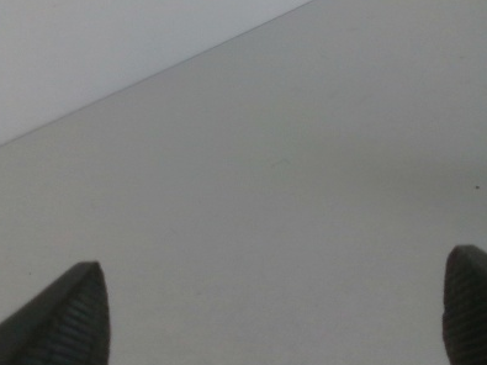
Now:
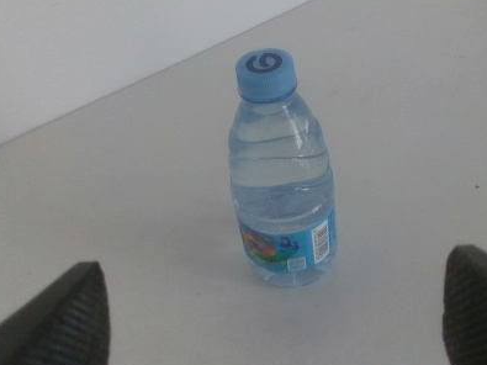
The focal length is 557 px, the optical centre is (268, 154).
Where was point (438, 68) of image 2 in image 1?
[438, 68]
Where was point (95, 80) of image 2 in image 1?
[95, 81]
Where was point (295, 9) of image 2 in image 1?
[295, 9]
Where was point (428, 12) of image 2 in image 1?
[428, 13]
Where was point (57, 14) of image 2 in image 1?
[57, 14]
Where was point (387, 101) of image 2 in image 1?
[387, 101]
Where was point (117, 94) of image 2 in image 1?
[117, 94]
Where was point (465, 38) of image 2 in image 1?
[465, 39]
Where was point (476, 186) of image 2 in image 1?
[475, 186]
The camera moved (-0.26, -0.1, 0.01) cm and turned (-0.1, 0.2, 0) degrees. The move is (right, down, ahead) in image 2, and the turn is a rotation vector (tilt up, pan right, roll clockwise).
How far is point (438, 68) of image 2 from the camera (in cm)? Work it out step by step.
In image 1: (438, 68)
Lens distortion: small
Without the rotation = (438, 68) rotated by (0.1, -0.2, 0) degrees = (436, 67)
Parallax in x = 436 - 438 = -2 px, too small to triangulate
Depth ~ 56.2 cm
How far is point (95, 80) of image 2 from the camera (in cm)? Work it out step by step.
In image 1: (95, 81)
Lens distortion: small
Without the rotation = (95, 81) rotated by (0.1, -0.2, 0) degrees = (93, 80)
Parallax in x = 93 - 95 = -2 px, too small to triangulate
Depth ~ 57.6 cm
